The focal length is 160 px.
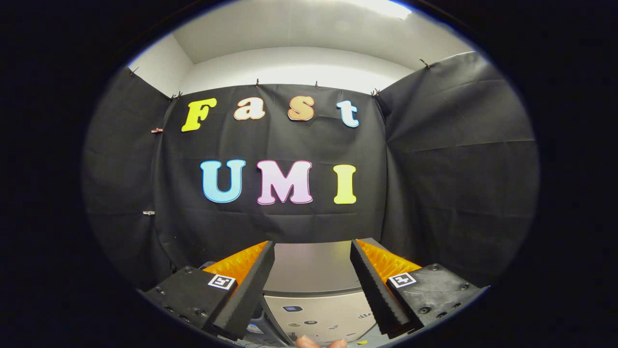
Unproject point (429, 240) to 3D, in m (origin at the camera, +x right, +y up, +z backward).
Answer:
(0.669, -0.395, -0.657)

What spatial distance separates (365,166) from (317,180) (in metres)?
0.367

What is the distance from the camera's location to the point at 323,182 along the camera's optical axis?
3.470ft

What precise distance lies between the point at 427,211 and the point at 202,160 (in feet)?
4.880

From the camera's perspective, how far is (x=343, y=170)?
3.555ft

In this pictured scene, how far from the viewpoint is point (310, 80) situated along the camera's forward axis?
3.718ft

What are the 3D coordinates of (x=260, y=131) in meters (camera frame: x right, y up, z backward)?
(-0.361, 0.394, -1.011)

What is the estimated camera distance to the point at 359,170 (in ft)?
3.570

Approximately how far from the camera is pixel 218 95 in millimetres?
964

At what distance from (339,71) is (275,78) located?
2.076ft

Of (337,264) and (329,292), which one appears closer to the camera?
(329,292)

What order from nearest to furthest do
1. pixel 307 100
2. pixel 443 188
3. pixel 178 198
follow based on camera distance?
1. pixel 443 188
2. pixel 178 198
3. pixel 307 100

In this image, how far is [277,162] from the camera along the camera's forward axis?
3.327ft

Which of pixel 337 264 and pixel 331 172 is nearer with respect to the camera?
pixel 337 264

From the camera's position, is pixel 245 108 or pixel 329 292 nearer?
pixel 329 292

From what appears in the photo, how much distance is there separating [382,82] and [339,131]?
3.089 ft

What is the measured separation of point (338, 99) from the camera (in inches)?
44.89

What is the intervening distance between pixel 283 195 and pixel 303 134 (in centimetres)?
50.2

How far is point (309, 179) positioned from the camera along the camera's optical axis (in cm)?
104.4

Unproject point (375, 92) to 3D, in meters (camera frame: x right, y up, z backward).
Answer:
(0.590, 0.953, -1.179)

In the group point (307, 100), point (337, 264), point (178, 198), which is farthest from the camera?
point (307, 100)

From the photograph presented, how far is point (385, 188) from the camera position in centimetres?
106.1

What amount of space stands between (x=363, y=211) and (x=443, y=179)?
0.602 metres
